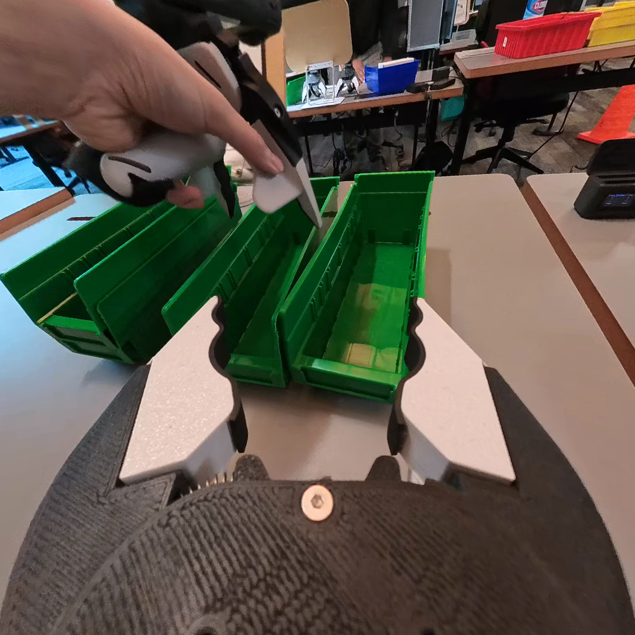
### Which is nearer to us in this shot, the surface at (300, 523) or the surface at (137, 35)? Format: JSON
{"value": "surface at (300, 523)"}

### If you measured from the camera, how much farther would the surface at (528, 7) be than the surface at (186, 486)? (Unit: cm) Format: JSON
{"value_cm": 127.8}

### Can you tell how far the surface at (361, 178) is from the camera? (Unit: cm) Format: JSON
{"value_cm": 37.3}

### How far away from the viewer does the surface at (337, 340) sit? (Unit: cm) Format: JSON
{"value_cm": 30.5}

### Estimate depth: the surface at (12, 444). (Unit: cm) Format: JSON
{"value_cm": 27.0}

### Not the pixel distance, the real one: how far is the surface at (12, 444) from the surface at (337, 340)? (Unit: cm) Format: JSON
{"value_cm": 34.9}

